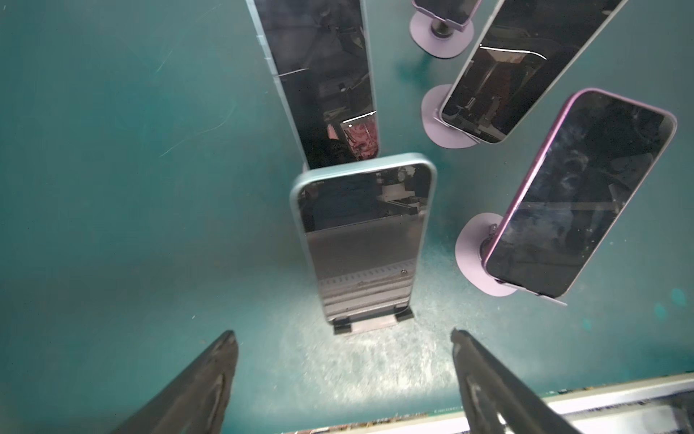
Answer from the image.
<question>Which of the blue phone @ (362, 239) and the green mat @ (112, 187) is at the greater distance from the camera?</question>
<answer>green mat</answer>
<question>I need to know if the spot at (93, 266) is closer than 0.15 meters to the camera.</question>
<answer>Nope.</answer>
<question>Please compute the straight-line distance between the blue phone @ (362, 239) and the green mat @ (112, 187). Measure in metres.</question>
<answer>0.315</answer>
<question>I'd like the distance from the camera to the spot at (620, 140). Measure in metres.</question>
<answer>0.169</answer>
